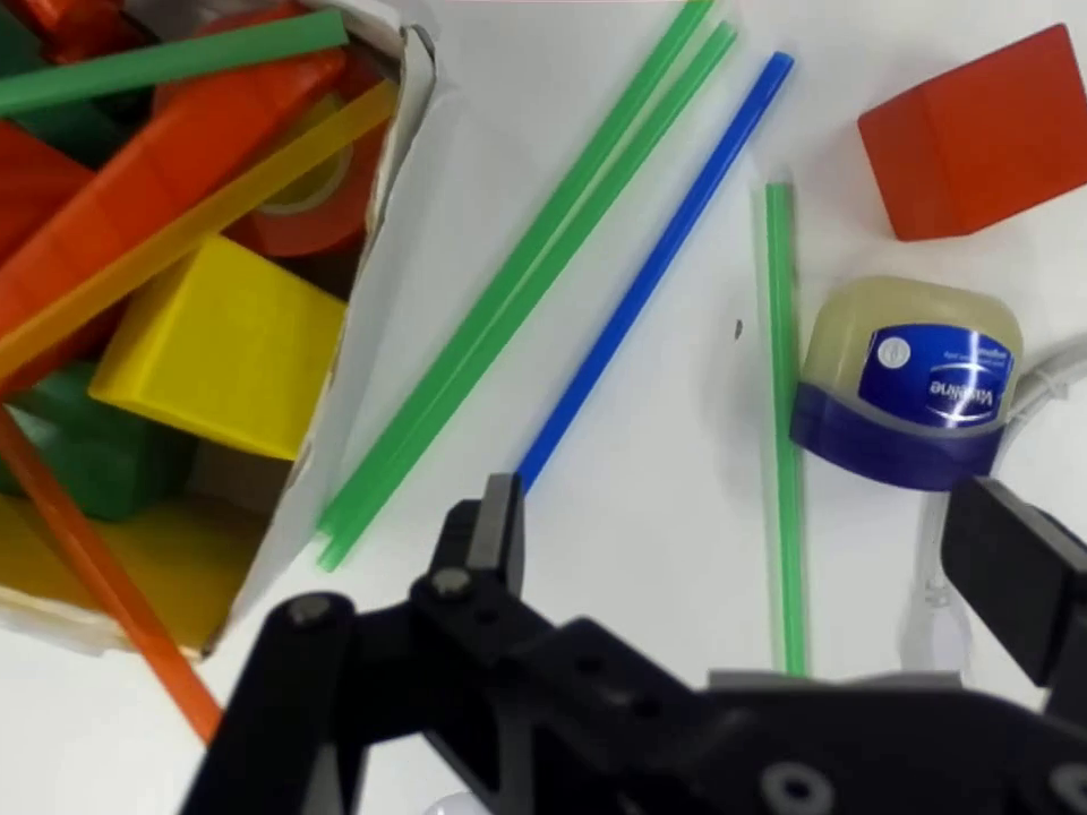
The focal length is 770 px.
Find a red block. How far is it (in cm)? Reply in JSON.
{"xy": [998, 136], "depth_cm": 24.0}
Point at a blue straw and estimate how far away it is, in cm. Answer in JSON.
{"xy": [647, 284], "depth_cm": 29.1}
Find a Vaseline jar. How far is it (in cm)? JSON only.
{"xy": [913, 386], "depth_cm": 26.0}
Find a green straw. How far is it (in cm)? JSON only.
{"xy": [782, 511], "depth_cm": 31.0}
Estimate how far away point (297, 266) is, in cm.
24.2
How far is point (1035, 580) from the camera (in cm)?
12.7
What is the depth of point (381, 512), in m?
0.30
